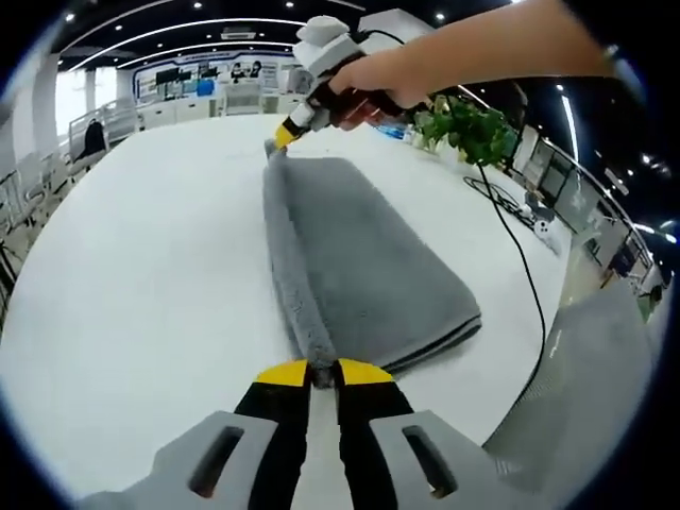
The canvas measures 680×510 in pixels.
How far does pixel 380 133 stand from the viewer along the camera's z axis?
89.9 cm

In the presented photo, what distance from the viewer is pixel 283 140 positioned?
0.269m

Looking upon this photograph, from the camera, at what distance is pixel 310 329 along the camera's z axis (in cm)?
12.8

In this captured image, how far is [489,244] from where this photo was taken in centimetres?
33.2

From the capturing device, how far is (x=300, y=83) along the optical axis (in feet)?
8.574

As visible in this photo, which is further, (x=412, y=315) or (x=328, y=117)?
(x=328, y=117)

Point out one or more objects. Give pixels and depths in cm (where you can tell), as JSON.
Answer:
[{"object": "white table", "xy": [138, 276]}, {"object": "grey towel", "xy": [356, 250], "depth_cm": 21.9}]

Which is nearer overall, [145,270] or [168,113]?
[145,270]

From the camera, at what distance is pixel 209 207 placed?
0.254 metres

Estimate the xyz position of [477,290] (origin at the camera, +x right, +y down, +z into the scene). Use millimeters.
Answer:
(178, 38, 236)

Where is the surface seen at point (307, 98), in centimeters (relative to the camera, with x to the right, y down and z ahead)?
(-3.0, -18.6, 21.1)

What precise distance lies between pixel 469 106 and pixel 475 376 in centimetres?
82.3

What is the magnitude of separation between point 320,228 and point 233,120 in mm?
792

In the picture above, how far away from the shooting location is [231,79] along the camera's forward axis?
81.49 inches

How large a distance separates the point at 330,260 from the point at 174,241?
17.1 centimetres

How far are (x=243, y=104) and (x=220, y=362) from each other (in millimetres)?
2767

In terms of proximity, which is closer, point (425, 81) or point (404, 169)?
point (425, 81)

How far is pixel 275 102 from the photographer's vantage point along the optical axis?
214.0cm
